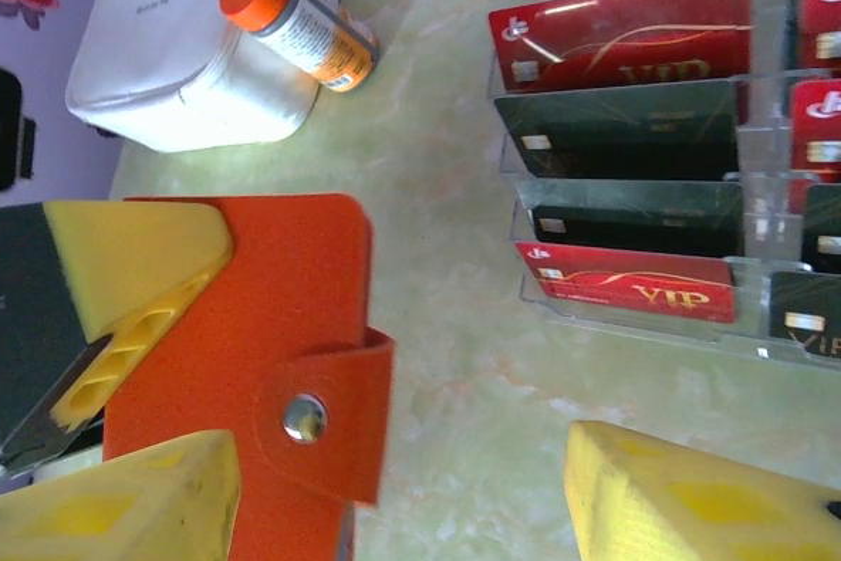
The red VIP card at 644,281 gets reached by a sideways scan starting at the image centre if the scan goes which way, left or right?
right
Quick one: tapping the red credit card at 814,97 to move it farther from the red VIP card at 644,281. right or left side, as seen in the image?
left
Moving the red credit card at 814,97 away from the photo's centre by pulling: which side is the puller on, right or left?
right
